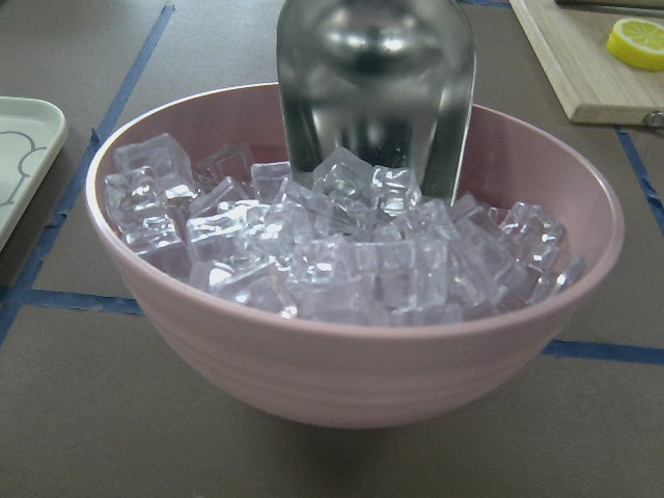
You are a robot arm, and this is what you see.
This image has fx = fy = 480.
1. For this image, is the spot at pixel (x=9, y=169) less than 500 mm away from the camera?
yes
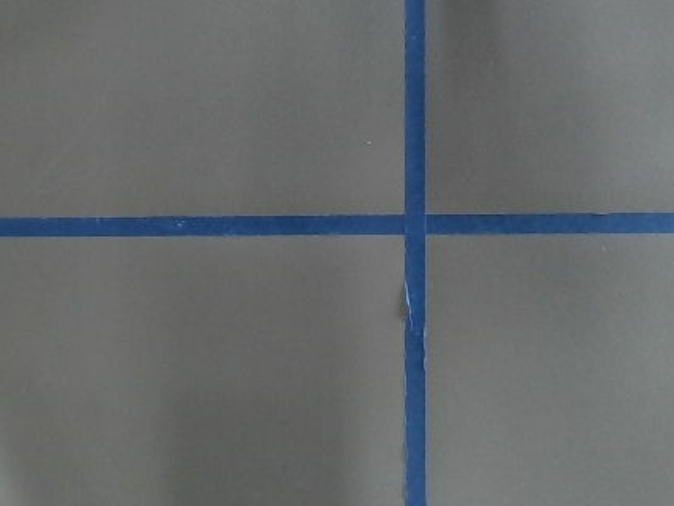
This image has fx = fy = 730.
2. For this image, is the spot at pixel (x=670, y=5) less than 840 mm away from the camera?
yes
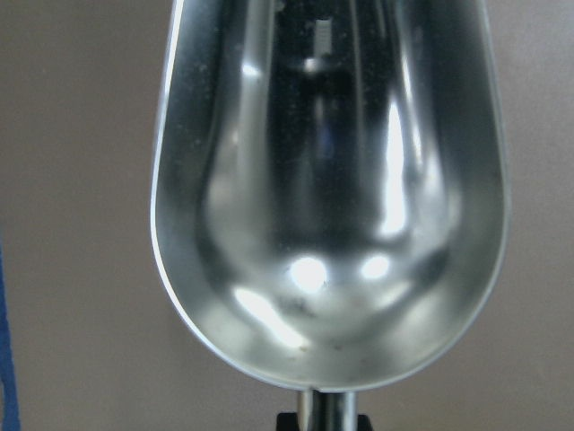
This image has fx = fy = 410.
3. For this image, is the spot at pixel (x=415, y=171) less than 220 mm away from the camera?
yes
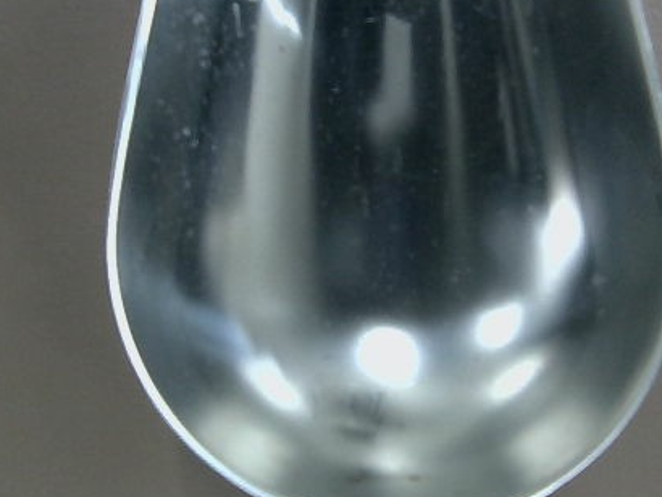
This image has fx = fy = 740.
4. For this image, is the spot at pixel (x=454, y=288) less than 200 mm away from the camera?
yes
